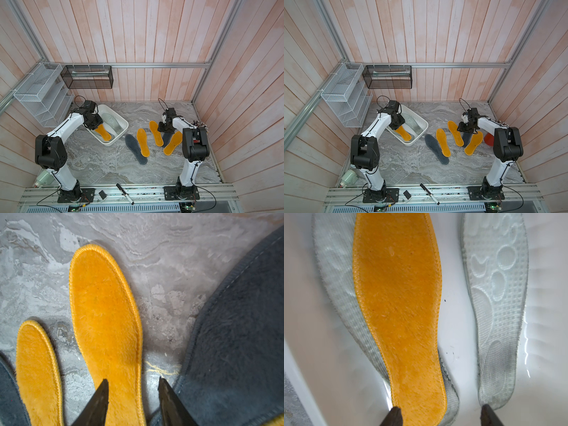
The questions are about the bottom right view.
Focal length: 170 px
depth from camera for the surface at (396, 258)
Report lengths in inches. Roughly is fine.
6 inches.
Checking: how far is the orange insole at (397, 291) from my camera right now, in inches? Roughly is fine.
6 inches.
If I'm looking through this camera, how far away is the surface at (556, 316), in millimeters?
187 millimeters.
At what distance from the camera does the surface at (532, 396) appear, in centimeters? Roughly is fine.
23 centimeters.
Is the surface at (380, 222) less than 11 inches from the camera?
Yep.
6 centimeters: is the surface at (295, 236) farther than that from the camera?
Yep.
